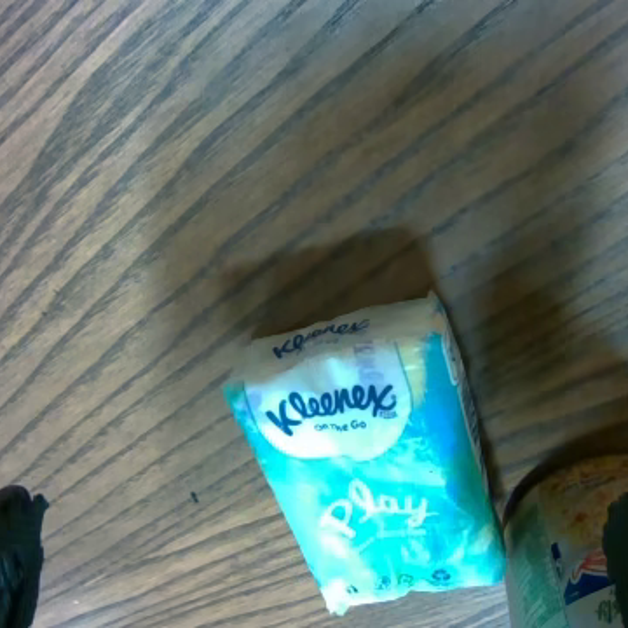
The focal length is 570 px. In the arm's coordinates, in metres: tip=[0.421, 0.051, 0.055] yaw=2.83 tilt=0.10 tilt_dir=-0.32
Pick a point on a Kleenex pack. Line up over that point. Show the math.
Kleenex pack: at (348, 395)
Going straight down, the gripper lands at: (352, 407)
Offset right in the image ≈ -0.002 m
Offset up in the image ≈ 0.003 m
Image right, in the arm's axes = (cos(yaw), sin(yaw)) = (cos(2.83), sin(2.83)) = (-0.952, 0.307)
Image up, in the arm's axes = (-sin(yaw), cos(yaw)) = (-0.307, -0.952)
Move = offset right × image right + offset up × image up = -0.002 × (-0.952, 0.307) + 0.003 × (-0.307, -0.952) = (0.001, -0.003) m
Target = tip + move = (0.421, 0.051) + (0.001, -0.003) = (0.422, 0.048) m
Distance to move = √(0.001² + (-0.003)²) = 0.003 m
Already lined up (within 0.02 m)? 0.003 < 0.02, so yes
